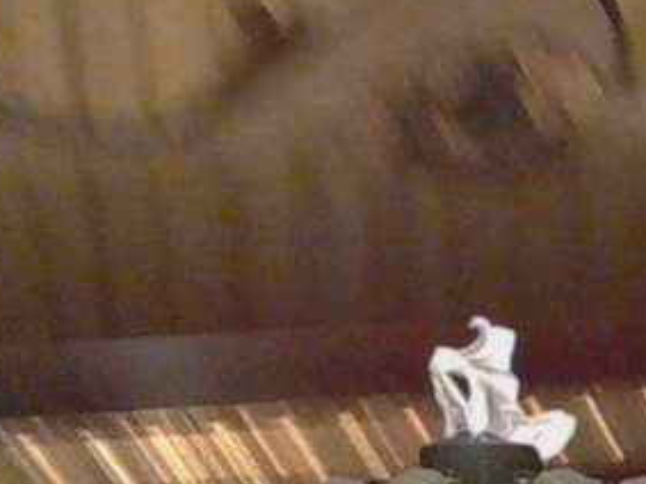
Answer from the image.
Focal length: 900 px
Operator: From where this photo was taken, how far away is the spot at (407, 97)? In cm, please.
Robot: about 162 centimetres
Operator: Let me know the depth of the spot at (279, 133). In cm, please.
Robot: about 183 centimetres
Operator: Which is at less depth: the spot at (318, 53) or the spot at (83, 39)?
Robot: the spot at (318, 53)
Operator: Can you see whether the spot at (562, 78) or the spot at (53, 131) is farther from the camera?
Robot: the spot at (53, 131)
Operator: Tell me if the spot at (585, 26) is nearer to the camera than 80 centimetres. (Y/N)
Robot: N
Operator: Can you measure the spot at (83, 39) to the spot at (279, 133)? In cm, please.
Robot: about 81 centimetres
